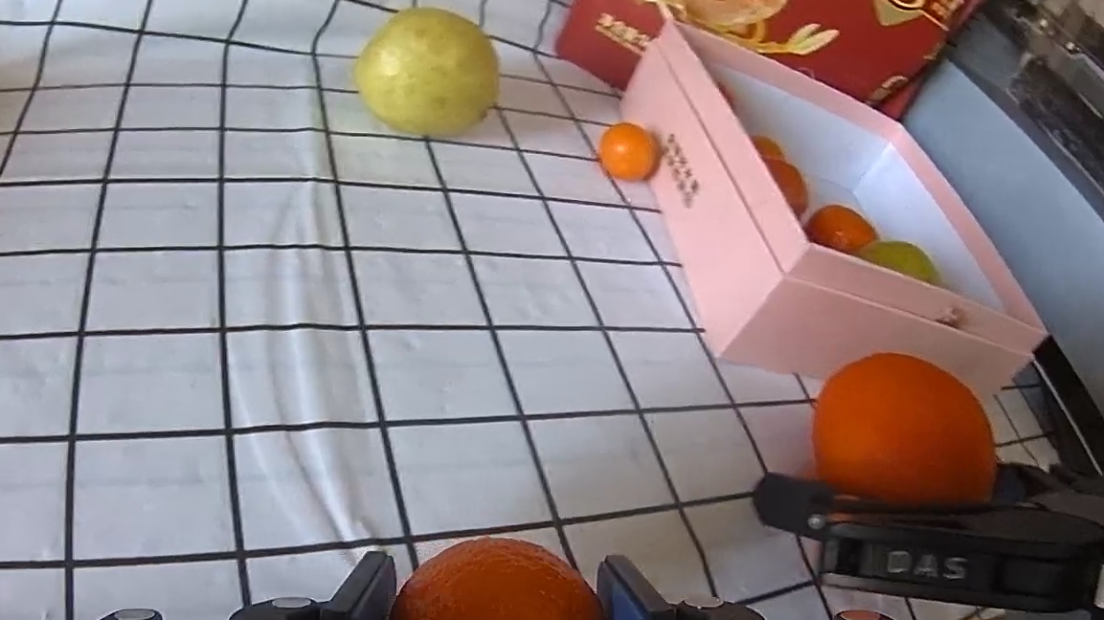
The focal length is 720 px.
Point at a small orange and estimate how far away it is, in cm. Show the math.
Pixel: (630, 152)
Edge pixels: (597, 151), (657, 151)
Span in the image = 657 - 597 = 60 px
Actual span ≈ 3.0 cm
Distance from the camera = focal length · actual span / span in the image = 720 · 3.0 / 60 = 36.0 cm
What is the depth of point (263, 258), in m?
0.24
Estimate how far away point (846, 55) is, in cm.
37.6
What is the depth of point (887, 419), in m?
0.22
